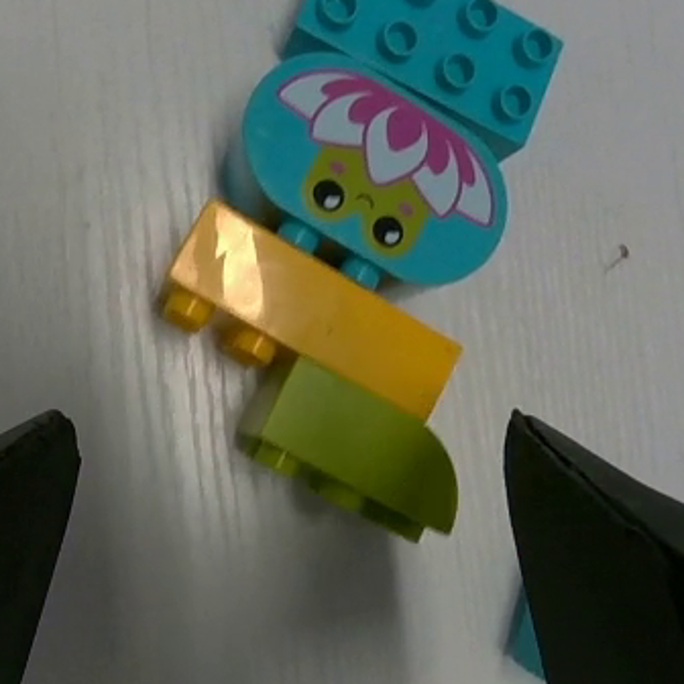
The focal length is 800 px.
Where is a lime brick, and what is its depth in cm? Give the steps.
Location: (353, 450)
Edges: (332, 499), (384, 400)
Size in the image = √((384 − 332)² + (499 − 400)²) = 112 px
True size ≈ 2.4 cm
Depth = focal length × true size / size in the image = 800 × 2.4 / 112 = 17.1 cm
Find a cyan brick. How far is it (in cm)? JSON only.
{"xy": [434, 27], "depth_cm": 19.3}
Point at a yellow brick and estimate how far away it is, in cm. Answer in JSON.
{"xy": [312, 310], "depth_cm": 16.8}
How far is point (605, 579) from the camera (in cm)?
9.8
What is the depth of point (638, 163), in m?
0.227
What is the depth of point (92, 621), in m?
0.182
